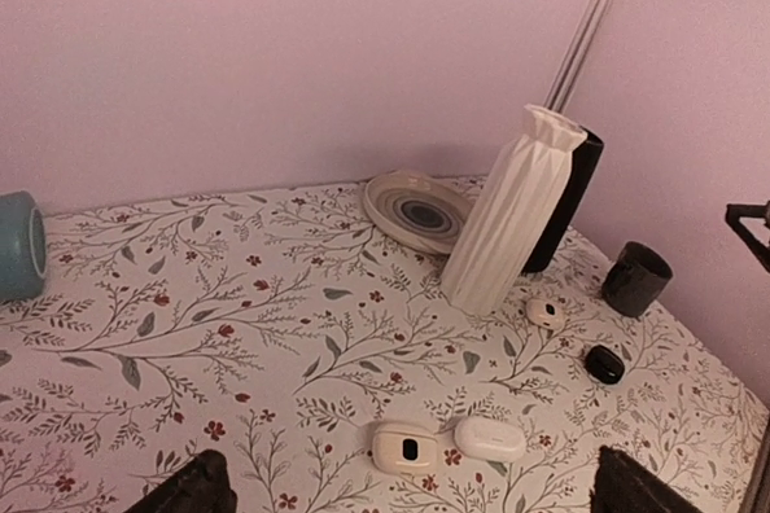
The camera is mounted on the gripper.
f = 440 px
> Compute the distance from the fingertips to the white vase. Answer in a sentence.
It's 36.1 cm.
